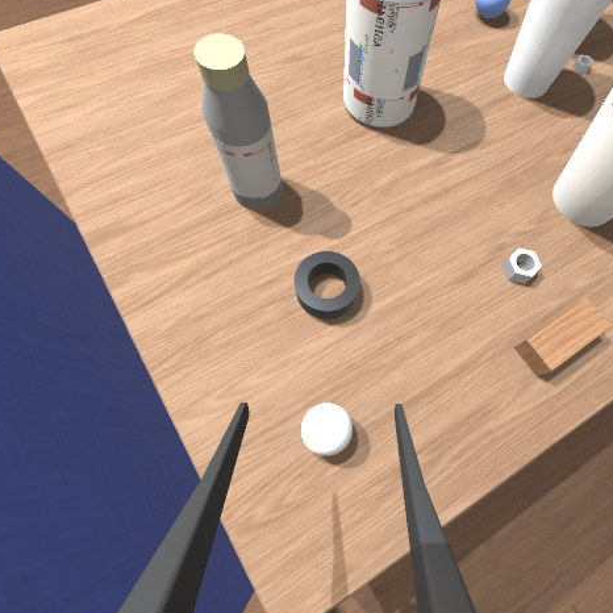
Prompt: Which of these is nearer to the robot's fingertips: the nut @ (525, 261) or the ball @ (326, 429)? Tell me briefly.
Response: The closer one is the ball.

Prompt: how much left or right till im lined up with the cup @ (555, 30)
Give it in millimeters. Roughly is fine. Tell me briefly.
Response: Around 195 millimeters right.

Prompt: What is the distance between the camera and the roll of tape @ (332, 267), in millimeters? Roughly is fine. Tell me briefly.
Response: Somewhere near 297 millimeters.

